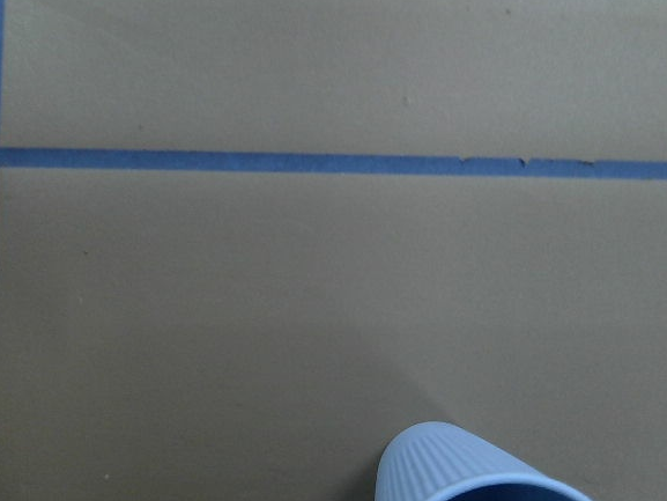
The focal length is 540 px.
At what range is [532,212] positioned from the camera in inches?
10.74

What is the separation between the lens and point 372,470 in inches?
10.36

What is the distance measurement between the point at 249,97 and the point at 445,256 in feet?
0.42

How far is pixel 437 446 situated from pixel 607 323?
117mm

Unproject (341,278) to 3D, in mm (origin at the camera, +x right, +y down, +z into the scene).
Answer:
(4, 14, 269)

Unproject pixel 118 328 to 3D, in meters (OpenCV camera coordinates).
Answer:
(-0.105, 0.038, 0.265)

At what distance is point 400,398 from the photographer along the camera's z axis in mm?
266

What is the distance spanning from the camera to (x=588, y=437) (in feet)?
0.88

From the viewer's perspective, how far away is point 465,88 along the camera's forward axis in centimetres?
27.6

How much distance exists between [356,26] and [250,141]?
0.263ft

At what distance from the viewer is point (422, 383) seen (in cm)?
26.6

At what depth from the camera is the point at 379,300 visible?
268 mm

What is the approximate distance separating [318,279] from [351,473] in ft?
0.32

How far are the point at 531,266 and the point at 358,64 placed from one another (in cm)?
13.5

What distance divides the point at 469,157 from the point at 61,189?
204 millimetres

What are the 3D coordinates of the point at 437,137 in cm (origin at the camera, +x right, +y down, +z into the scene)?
(5.3, -5.8, 27.4)

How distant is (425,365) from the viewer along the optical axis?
0.27 meters

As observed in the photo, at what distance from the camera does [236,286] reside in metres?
0.27
